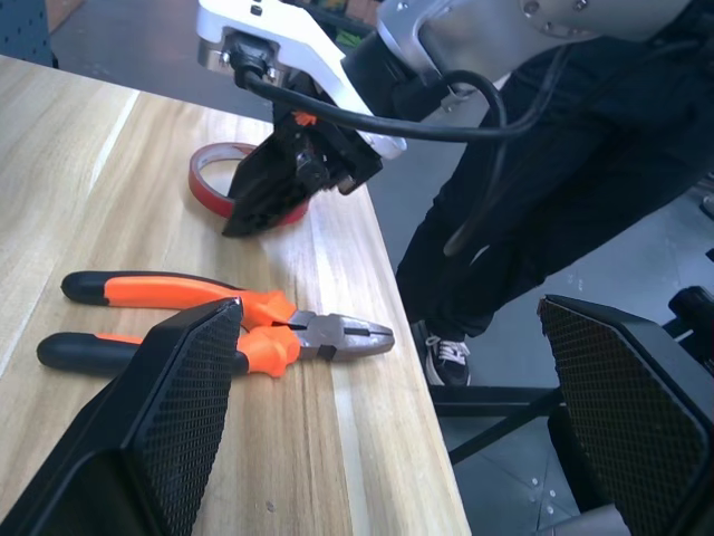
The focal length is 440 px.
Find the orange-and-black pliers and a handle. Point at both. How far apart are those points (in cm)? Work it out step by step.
Orange-and-black pliers: pixel (286, 334), depth ≈ 20.9 cm
Handle: pixel (115, 289), depth ≈ 20.5 cm
Gap across the image ≈ 8.3 cm
Depth gap = 20.9 − 20.5 = 0.4 cm
Total distance = √(gap across the image² + depth gap²) = √(8.3² + 0.4²) = 8.3 cm
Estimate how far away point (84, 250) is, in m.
0.227
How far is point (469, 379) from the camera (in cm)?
110.2
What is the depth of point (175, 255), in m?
0.246
